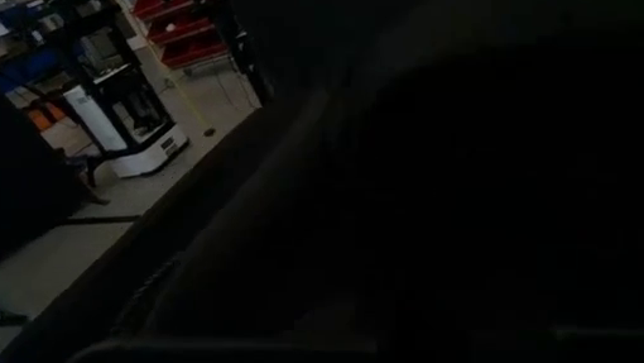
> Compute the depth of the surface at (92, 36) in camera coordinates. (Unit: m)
That's 3.04 m.
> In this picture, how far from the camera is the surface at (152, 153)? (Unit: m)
Roughly 3.31 m from the viewpoint.
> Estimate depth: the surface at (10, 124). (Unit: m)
Somewhere near 2.89 m.
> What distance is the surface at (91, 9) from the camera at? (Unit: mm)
2854 mm or so.
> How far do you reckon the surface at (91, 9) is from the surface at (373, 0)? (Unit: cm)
Around 243 cm.
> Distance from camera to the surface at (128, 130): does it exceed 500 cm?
No.
